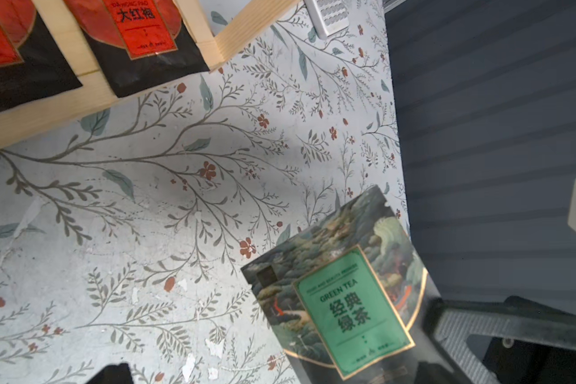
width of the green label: 0.04 m.
